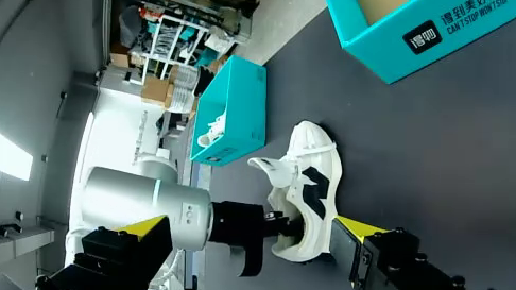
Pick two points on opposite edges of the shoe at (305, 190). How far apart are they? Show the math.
True size: about 14.1 cm
Edge pixels: (268, 201), (339, 181)
Size in the image = sqrt((339 - 268)^2 + (201 - 181)^2) = 74 px
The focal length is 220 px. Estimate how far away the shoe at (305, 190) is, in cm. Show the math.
Distance from the camera = focal length * true size / size in the image = 220 * 14.1 / 74 = 41.9 cm
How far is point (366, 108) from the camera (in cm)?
38.4
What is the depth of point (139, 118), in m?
4.63
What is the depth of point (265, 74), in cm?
77.3
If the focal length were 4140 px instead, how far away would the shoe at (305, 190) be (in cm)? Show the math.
Distance from the camera = focal length * true size / size in the image = 4140 * 14.1 / 74 = 788.8 cm
